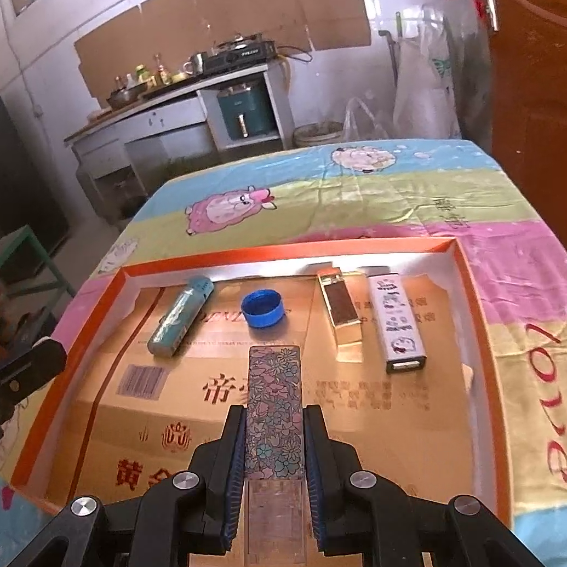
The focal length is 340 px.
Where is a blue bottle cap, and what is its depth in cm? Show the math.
Pixel: (263, 309)
Edges: (244, 316), (282, 302)
Size in pixels = √((282 - 244)² + (316 - 302)²) = 40 px
True size ≈ 3.0 cm
Distance = focal length × true size / size in pixels = 340 × 3.0 / 40 = 25.5 cm
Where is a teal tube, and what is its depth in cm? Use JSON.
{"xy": [181, 322], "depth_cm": 25.3}
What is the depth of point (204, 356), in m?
0.235
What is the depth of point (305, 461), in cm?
10.0
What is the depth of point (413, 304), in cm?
22.1
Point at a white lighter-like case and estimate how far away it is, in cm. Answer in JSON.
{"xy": [396, 319], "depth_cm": 20.5}
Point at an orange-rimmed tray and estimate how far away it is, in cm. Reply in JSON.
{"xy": [484, 336], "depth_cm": 16.5}
